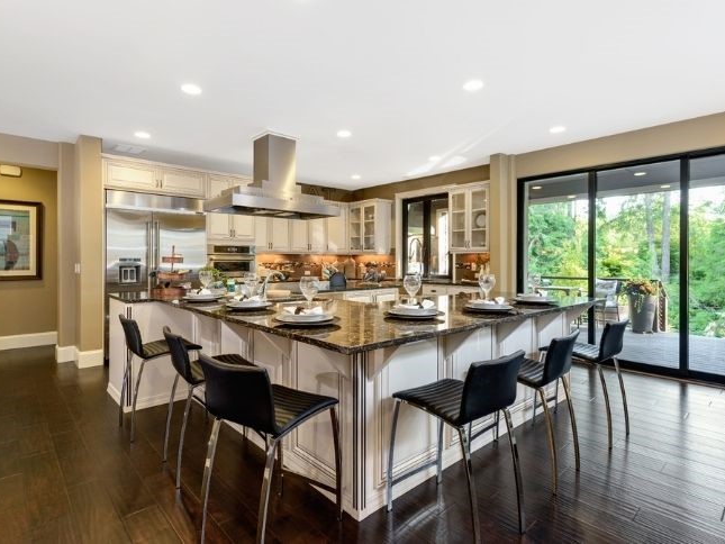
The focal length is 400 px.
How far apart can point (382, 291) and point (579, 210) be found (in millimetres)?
2654

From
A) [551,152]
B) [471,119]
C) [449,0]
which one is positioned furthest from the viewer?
[551,152]

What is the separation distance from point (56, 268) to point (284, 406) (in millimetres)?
5909

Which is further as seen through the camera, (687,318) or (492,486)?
(687,318)

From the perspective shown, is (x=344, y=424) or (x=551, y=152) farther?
(x=551, y=152)

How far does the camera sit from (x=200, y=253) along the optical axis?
5364 mm

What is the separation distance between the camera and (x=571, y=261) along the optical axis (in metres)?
5.15

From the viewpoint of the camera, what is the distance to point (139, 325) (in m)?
3.30

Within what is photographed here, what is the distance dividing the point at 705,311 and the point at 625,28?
10.6ft

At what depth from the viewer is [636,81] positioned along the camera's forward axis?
127 inches

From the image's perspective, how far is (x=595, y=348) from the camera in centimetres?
286

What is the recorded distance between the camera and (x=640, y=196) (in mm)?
4638

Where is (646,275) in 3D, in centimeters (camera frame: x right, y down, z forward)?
(320, 4, 460)

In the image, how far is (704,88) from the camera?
3.37 m

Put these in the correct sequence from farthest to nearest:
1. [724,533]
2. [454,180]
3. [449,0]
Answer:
[454,180]
[449,0]
[724,533]

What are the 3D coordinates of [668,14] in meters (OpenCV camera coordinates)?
(1.77, -1.49, 2.37)

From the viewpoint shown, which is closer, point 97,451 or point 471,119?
point 97,451

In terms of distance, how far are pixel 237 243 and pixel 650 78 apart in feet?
16.5

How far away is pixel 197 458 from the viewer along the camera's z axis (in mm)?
2477

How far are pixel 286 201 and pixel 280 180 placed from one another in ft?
0.96

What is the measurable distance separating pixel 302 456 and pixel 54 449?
1.68 meters

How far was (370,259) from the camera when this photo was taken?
767 centimetres

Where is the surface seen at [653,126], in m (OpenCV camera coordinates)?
(3.05, -1.52, 4.28)
